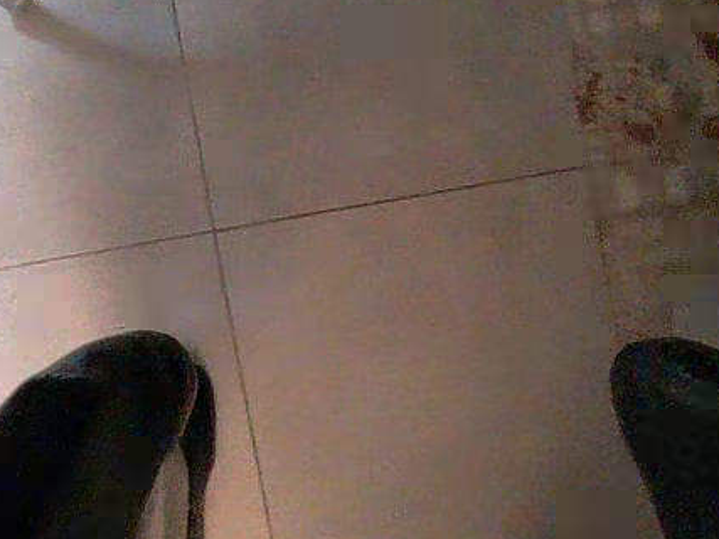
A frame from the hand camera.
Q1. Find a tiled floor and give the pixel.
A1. x=391, y=100

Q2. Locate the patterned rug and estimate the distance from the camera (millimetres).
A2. x=711, y=85, 710 millimeters

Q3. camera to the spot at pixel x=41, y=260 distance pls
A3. around 595 millimeters

